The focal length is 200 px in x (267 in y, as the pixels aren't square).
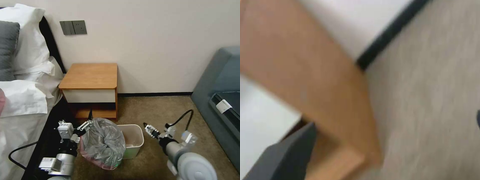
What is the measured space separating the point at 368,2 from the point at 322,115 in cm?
35.5

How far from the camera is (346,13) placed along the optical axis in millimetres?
695

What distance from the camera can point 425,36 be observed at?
67.0cm

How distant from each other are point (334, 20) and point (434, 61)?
1.118 ft

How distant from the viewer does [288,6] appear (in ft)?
1.890

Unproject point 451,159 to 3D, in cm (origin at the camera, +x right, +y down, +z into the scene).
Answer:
(22.3, 12.8, 47.2)

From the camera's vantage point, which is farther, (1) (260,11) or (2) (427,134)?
(2) (427,134)

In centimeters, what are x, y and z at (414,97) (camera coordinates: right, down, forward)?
(16.8, 1.6, 61.4)

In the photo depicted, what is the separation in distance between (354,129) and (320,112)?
11.7 centimetres

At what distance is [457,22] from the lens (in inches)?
23.77

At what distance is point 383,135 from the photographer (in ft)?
2.106

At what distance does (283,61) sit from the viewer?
451 mm

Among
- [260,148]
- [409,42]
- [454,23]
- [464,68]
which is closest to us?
[260,148]

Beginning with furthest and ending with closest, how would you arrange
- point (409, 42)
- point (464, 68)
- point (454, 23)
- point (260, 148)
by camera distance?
1. point (409, 42)
2. point (454, 23)
3. point (464, 68)
4. point (260, 148)

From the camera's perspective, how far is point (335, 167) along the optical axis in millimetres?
616

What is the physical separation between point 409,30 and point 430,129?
1.004ft

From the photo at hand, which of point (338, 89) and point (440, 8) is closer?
point (338, 89)

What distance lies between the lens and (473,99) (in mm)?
488

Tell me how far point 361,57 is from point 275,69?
1.366 feet

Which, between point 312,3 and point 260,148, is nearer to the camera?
point 260,148

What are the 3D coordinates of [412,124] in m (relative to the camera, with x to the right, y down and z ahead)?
(0.153, 0.076, 0.583)

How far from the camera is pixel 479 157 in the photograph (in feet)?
1.411

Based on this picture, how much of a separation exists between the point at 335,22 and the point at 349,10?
58 millimetres
